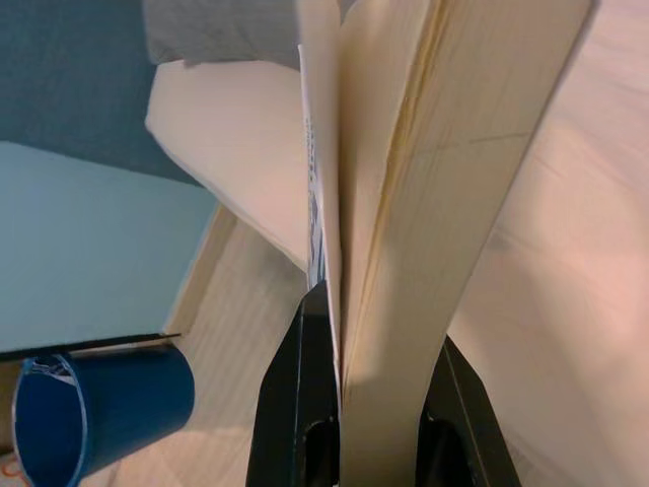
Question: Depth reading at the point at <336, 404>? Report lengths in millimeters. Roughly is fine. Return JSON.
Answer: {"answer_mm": 63}

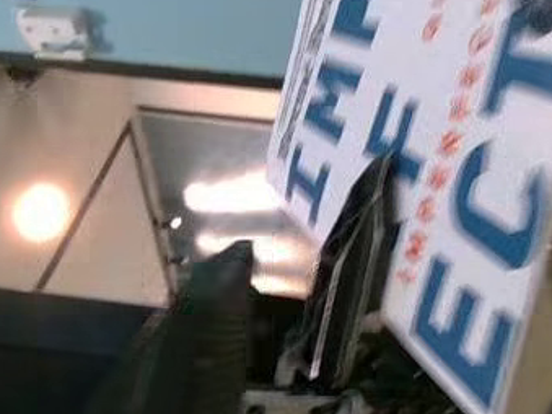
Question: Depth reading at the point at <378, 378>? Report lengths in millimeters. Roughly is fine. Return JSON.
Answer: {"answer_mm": 187}

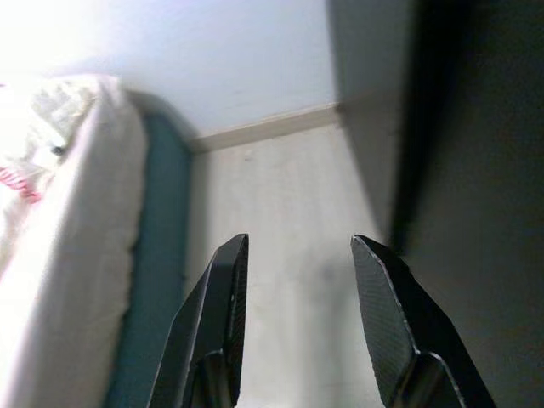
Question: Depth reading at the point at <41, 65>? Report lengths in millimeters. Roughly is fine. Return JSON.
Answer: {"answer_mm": 822}

